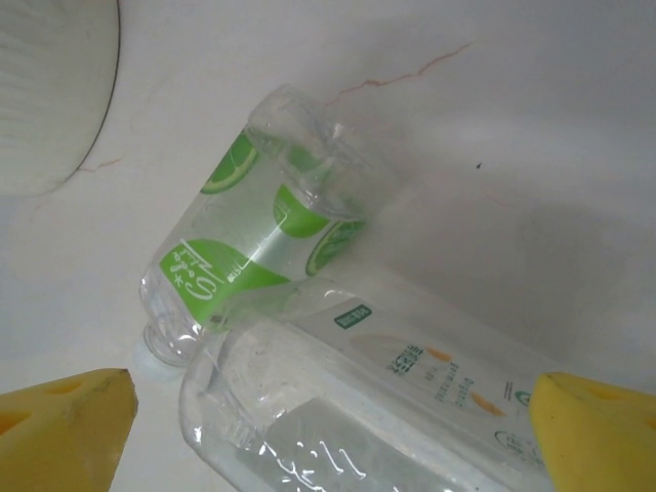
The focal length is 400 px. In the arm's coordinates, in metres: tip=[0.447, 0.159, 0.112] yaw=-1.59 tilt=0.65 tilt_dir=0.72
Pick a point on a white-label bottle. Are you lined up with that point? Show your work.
White-label bottle: at (410, 379)
Going straight down, the gripper lands at: (361, 369)
Gap right in the image ~ 0.010 m
Gap up in the image ~ -0.005 m
Image right, in the arm's axes = (cos(yaw), sin(yaw)) = (cos(-1.59), sin(-1.59)) = (-0.019, -1.000)
Image up, in the arm's axes = (-sin(yaw), cos(yaw)) = (1.000, -0.019)
Move = gap right * image right + gap up * image up = 0.010 * (-0.019, -1.000) + (-0.005) * (1.000, -0.019) = (-0.005, -0.010) m
Goal = tip + move = (0.447, 0.159) + (-0.005, -0.010) = (0.442, 0.149) m
Distance to move = sqrt((-0.005)**2 + (-0.010)**2) = 0.011 m
Lined up (within 0.02 m)? 0.011 < 0.02, so yes
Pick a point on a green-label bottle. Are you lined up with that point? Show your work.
Green-label bottle: at (257, 236)
Going straight down, the gripper lands at: (361, 369)
Gap right in the image ~ -0.052 m
Gap up in the image ~ 0.037 m
Image right, in the arm's axes = (cos(yaw), sin(yaw)) = (cos(-1.59), sin(-1.59)) = (-0.019, -1.000)
Image up, in the arm's axes = (-sin(yaw), cos(yaw)) = (1.000, -0.019)
Move = gap right * image right + gap up * image up = -0.052 * (-0.019, -1.000) + 0.037 * (1.000, -0.019) = (0.038, 0.051) m
Goal = tip + move = (0.447, 0.159) + (0.038, 0.051) = (0.485, 0.210) m
Distance to move = sqrt(0.038**2 + 0.051**2) = 0.064 m
Lined up (within 0.02 m)? 0.064 >= 0.02, so no
